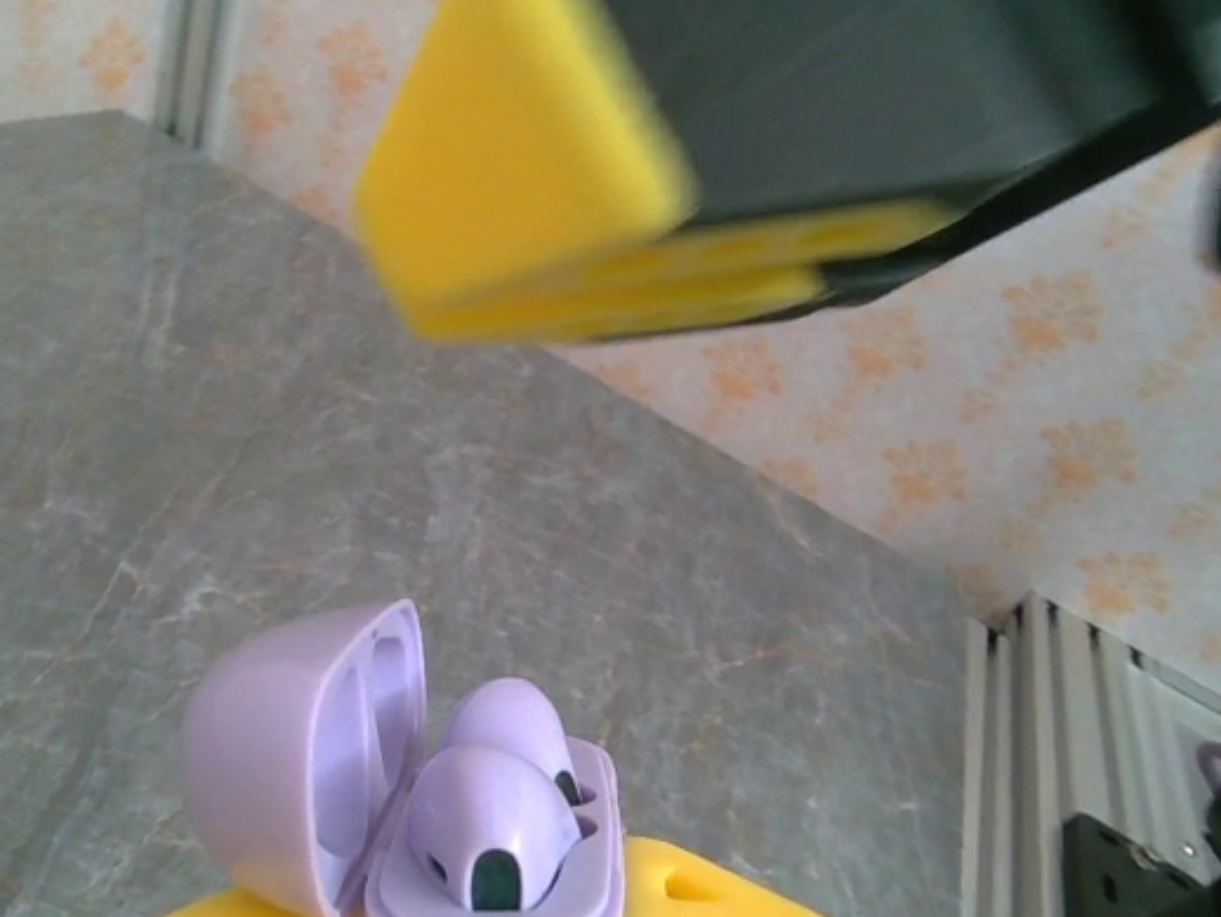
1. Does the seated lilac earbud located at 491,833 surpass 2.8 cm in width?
No
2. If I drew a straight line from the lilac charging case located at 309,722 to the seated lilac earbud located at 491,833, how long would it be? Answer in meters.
Estimated: 0.015 m.
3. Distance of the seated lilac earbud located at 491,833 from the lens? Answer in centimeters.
Roughly 6.6 cm from the viewpoint.
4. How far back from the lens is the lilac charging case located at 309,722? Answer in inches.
It's 2.6 in away.
